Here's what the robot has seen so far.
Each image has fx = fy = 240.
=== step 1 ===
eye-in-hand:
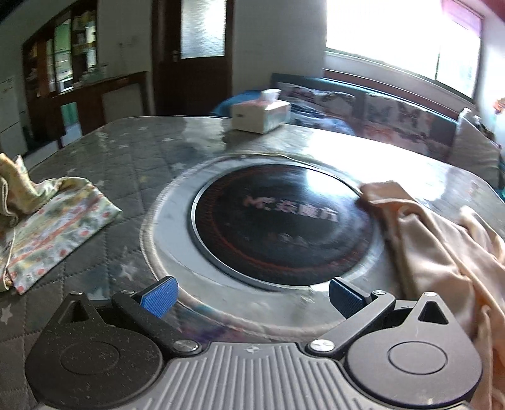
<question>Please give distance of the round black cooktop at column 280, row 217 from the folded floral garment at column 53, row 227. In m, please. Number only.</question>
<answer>0.292</answer>
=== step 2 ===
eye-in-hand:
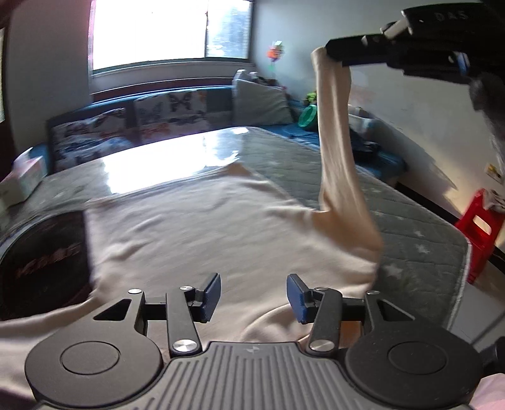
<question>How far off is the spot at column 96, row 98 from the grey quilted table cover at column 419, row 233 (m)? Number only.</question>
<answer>2.328</answer>
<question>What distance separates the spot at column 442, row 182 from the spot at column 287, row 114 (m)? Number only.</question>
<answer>1.606</answer>
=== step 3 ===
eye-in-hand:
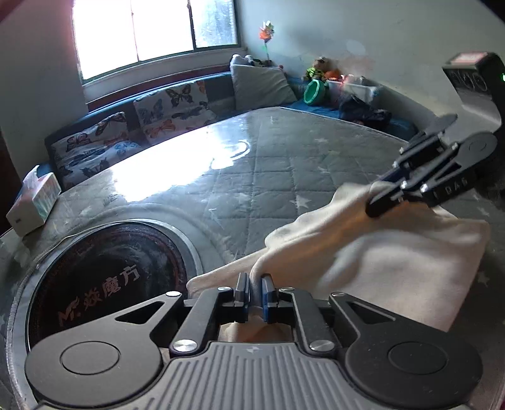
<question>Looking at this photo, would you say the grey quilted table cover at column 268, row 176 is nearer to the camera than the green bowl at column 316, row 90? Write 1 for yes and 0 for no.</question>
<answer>1</answer>
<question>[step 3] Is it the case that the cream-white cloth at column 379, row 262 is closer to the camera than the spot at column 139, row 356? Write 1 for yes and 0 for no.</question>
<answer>0</answer>
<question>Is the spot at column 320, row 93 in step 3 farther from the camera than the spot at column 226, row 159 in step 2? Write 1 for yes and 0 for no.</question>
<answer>1</answer>
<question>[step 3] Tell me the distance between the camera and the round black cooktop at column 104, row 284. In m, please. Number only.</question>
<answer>0.204</answer>
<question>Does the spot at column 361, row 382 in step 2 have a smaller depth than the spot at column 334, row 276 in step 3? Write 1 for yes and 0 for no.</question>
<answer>1</answer>
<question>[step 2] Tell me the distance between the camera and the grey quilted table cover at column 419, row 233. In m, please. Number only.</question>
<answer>0.306</answer>
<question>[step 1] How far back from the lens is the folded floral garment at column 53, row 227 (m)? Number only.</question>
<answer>0.219</answer>
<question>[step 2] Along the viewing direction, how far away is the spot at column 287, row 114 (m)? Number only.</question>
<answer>2.159</answer>
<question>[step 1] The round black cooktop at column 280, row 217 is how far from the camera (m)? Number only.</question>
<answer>0.265</answer>
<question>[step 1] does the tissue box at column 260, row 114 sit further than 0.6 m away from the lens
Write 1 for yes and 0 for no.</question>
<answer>0</answer>
